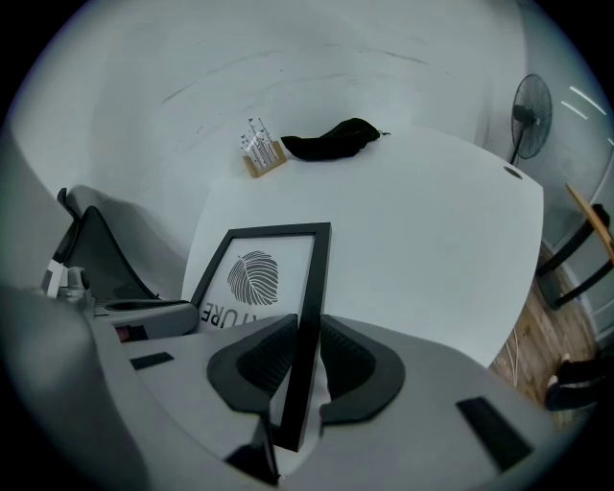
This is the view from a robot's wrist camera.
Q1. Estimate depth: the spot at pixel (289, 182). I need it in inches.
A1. 11.1

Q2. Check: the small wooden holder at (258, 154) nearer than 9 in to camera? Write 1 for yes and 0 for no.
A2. 0

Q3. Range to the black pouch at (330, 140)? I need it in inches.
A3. 11.6

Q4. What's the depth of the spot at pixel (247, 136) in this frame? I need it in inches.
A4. 11.8

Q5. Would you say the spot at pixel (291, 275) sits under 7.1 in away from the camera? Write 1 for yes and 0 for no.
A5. 1

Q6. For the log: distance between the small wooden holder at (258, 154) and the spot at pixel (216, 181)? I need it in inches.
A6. 7.4

